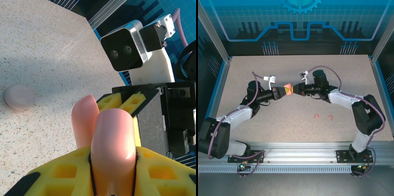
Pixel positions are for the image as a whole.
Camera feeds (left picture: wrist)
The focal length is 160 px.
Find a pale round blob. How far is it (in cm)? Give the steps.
Pixel: (19, 97)
Endpoints: (19, 84), (19, 111)
Size in pixels = 111 - 84 = 27 px
True size ≈ 4.7 cm
Depth = focal length * true size / size in pixels = 160 * 4.7 / 27 = 27.9 cm
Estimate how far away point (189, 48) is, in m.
0.20
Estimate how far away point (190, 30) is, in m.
0.65
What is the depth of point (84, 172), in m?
0.06
